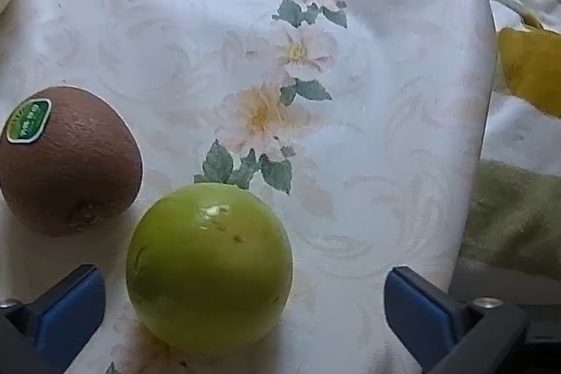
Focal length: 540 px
Width of the green fruit at column 211, row 262 please. In millimeters, please.
48 mm
For this image, determine the depth of the green fruit at column 211, row 262. In millimeters, please.
141 mm
